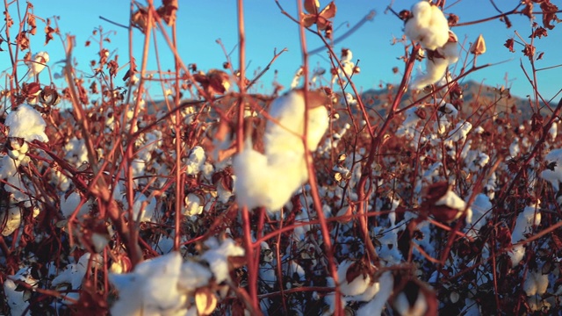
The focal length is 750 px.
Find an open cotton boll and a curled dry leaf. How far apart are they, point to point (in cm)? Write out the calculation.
Open cotton boll: at (267, 178), depth ≈ 66.4 cm
Curled dry leaf: at (213, 81), depth ≈ 74.2 cm
Gap in the image plane ≈ 10.9 cm
Depth gap = 74.2 − 66.4 = 7.8 cm
Straight-line distance = √(gap in the image plane² + depth gap²) = √(10.9² + 7.8²) = 13.4 cm
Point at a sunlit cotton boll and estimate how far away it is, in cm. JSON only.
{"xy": [280, 152], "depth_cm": 68.3}
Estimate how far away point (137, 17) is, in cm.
81.9
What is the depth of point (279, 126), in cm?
68.2
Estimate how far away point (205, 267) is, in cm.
70.2
